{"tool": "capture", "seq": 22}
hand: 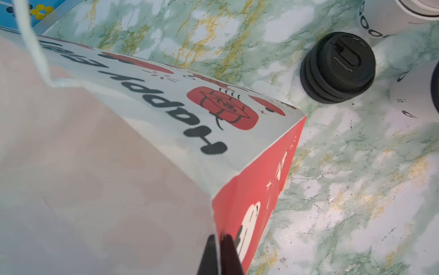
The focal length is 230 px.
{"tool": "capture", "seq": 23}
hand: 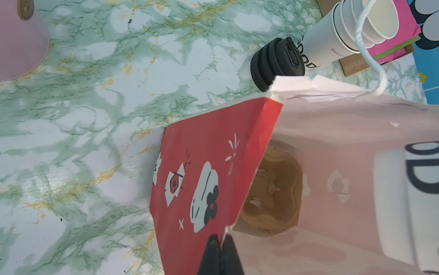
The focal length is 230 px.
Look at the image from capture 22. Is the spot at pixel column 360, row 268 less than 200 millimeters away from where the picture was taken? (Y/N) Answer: N
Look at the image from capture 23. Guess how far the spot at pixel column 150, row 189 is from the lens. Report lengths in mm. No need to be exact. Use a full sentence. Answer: The z-distance from the camera to the spot at pixel column 150, row 189 is 322 millimeters.
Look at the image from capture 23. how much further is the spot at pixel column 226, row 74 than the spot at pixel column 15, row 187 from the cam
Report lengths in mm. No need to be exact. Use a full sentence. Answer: The spot at pixel column 226, row 74 is more remote from the camera than the spot at pixel column 15, row 187 by 128 millimeters.
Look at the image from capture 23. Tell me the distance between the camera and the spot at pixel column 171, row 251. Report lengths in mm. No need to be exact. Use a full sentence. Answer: Measured from the camera, the spot at pixel column 171, row 251 is 151 millimeters away.
